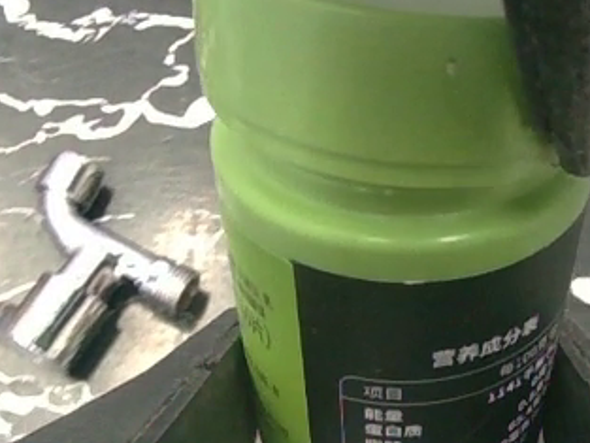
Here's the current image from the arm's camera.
Operator: Please verify whether the lens is less than 700 mm from point (191, 325). (yes/no)
Robot: Yes
Operator: How much distance separates the camera from point (63, 65)?
Robot: 390 mm
Operator: How far would I have to move to get from point (63, 65) to point (55, 300) in a straight line?
Robot: 123 mm
Operator: Tell me which of point (287, 387) and point (140, 123) sits nearer to the lens.
Robot: Point (287, 387)
